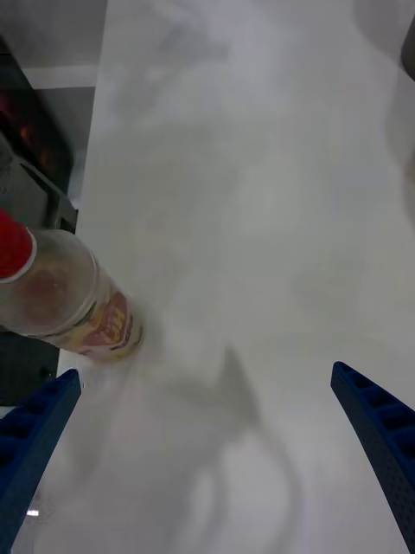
**Give the 3D distance separating point (365, 360) and the plastic bottle at (65, 303). Give it in cm.**
27.6 cm

**Give the 3D distance separating point (330, 159) and point (392, 336). Give it in cm.**
21.7 cm

**Give the 3D distance separating point (231, 69) and point (322, 282). Give it in cm.**
32.7 cm

**Give the 3D distance separating point (372, 304) and point (127, 415). Give it in cm.**
26.2 cm

**Roughly how much farther back than the plastic bottle at (65, 303) is point (372, 304), in cm?**
It's 15.4 cm farther away.

